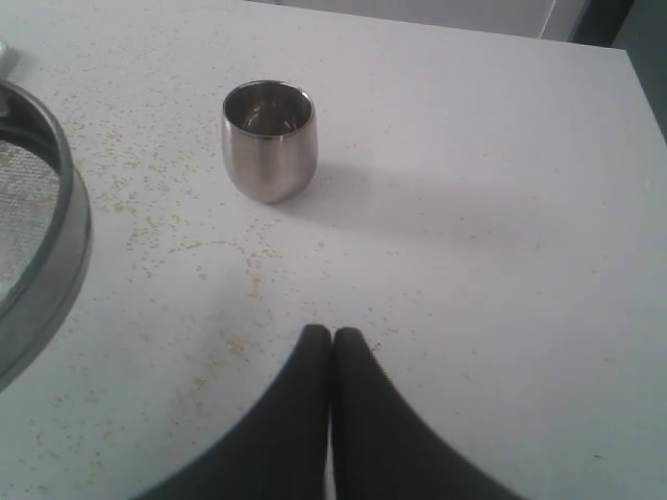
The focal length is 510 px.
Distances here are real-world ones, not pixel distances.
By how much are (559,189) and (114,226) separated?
364mm

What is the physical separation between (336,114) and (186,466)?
0.327 metres

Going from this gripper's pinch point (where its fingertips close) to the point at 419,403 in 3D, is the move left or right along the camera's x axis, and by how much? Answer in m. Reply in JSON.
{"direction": "right", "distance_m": 0.054}

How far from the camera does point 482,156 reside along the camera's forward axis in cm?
46.3

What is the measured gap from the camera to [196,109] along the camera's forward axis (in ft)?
1.587

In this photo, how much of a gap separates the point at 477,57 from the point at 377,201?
248 mm

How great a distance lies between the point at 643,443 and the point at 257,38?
502mm

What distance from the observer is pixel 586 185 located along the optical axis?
447 mm

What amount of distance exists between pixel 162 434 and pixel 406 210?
239mm

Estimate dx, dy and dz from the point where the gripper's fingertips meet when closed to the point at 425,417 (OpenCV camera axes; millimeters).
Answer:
(57, 82, 191)

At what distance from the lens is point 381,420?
0.257 feet

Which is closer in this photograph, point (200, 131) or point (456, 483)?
point (456, 483)

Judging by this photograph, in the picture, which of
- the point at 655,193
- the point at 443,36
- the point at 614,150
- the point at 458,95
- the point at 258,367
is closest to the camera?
the point at 258,367

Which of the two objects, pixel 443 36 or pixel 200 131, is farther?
pixel 443 36

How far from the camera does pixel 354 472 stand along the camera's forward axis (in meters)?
0.067

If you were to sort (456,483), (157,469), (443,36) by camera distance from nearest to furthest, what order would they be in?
1. (456,483)
2. (157,469)
3. (443,36)

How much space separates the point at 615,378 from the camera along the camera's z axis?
0.334 meters

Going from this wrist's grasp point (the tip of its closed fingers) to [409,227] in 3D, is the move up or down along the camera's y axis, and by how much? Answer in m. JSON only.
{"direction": "up", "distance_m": 0.032}

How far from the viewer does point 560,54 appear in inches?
22.71

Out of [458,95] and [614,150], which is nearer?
[614,150]

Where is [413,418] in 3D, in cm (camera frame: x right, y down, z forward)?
(1.3, 3.0, 8.0)

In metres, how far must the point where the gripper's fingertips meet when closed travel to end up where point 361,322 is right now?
0.233

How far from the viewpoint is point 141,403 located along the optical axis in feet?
1.011

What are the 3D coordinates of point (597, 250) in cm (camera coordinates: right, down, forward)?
(20.5, 1.8, 40.1)

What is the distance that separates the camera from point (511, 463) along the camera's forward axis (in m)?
0.297

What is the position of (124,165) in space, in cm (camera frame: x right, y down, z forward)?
(-17.4, -5.2, 43.2)

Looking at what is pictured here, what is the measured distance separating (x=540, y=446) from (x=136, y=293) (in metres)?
0.275
